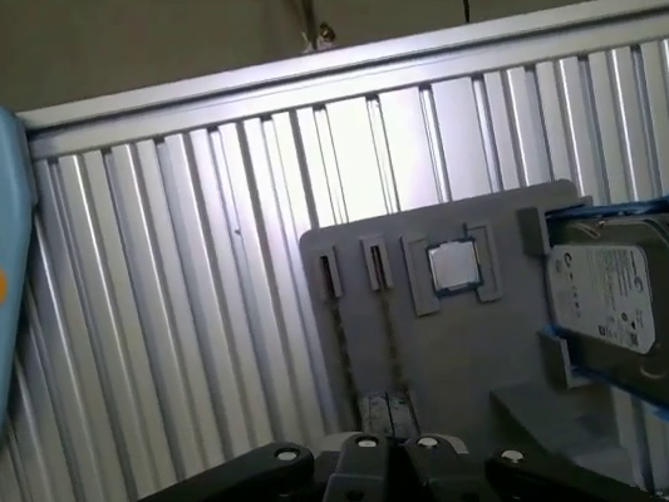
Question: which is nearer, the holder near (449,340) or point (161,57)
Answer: holder near (449,340)

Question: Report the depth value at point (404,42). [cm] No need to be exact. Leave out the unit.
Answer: 36

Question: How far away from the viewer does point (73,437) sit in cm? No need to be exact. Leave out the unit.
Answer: 37

